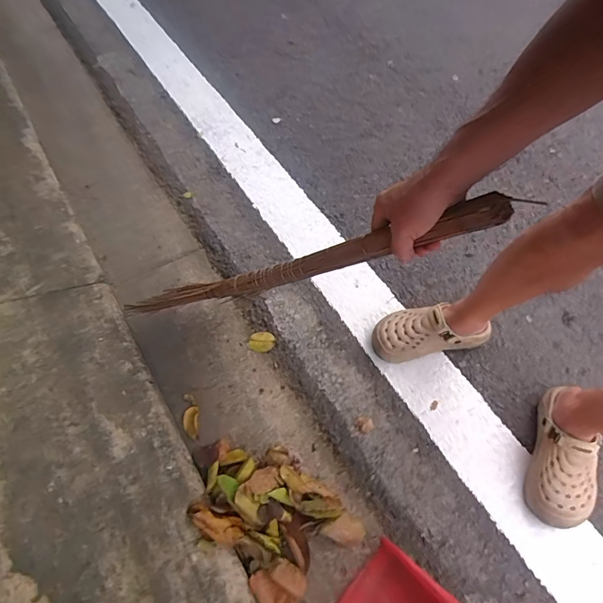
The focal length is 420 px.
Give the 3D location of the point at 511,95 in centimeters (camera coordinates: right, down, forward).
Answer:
(20.2, -19.8, 40.2)

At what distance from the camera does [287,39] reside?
62.16 inches

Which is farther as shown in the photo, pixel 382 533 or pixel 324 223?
pixel 324 223

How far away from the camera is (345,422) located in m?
0.875

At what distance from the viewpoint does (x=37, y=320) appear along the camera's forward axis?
0.877m

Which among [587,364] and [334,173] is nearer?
[587,364]

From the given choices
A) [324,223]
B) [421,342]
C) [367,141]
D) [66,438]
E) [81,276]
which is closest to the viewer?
[66,438]

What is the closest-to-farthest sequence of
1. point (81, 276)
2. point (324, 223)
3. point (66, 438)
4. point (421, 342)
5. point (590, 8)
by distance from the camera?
point (590, 8)
point (66, 438)
point (421, 342)
point (81, 276)
point (324, 223)

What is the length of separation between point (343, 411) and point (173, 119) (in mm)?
1039

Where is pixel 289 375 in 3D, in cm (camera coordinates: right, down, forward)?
(-2.6, 16.6, 93.2)

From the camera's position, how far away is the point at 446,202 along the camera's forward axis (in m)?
0.450

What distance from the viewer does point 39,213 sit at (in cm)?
105.1

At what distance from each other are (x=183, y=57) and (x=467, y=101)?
3.274 ft

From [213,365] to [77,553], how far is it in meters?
0.413

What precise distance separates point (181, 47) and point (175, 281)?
101.6cm

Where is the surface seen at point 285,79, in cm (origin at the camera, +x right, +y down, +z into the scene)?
(-5.7, -77.2, 144.9)

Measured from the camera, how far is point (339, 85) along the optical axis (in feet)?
4.718

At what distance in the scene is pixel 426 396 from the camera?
2.966ft

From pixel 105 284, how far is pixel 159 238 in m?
0.191

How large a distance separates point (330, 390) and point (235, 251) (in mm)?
431

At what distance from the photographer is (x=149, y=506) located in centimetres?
73.3

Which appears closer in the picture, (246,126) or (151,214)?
(151,214)

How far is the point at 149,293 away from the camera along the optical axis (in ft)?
3.342
